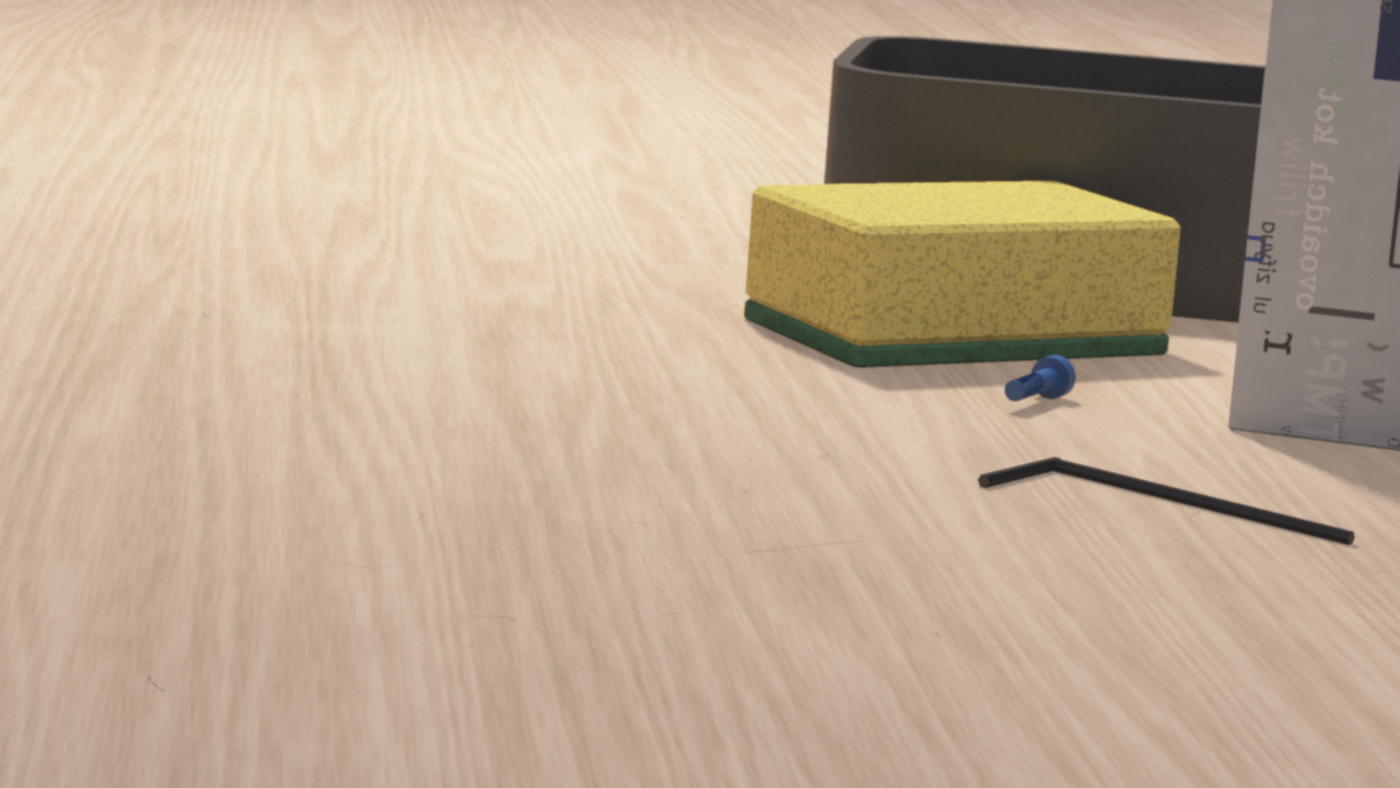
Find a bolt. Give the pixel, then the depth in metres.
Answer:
(1043, 380), 0.893 metres

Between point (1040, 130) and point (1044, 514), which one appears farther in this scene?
point (1040, 130)

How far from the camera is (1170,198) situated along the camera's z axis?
1023 millimetres

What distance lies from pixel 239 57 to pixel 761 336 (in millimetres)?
576

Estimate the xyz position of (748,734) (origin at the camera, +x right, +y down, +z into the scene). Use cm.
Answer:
(0.9, 6.1, 60.9)

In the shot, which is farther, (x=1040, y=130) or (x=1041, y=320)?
(x=1040, y=130)

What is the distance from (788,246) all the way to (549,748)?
379mm

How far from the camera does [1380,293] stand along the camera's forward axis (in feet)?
2.832

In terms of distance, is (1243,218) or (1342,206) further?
(1243,218)

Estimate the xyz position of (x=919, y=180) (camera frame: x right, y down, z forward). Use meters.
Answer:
(0.067, -0.065, 1.034)

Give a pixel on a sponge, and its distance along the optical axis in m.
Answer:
(959, 272), 0.933 m

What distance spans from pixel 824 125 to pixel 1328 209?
543 millimetres

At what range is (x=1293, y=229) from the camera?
34.11 inches

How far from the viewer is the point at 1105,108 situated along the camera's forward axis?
102.1 centimetres

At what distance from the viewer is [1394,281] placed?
0.862 m

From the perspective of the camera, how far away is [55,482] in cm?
75.0

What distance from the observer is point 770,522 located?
2.485 feet

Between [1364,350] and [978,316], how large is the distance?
0.118 metres

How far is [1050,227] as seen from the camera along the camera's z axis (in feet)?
3.096
